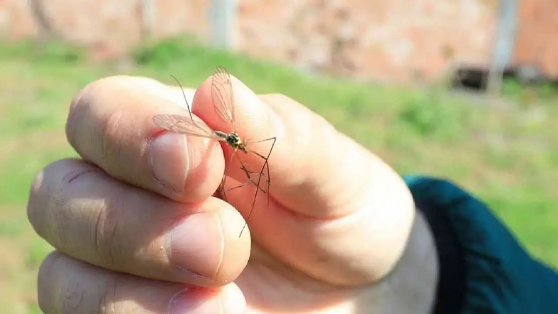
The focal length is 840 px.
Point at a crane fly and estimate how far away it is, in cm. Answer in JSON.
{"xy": [228, 138], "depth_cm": 17.0}
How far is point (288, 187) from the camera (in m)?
0.188
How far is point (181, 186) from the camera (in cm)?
16.5
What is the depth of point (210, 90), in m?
0.167
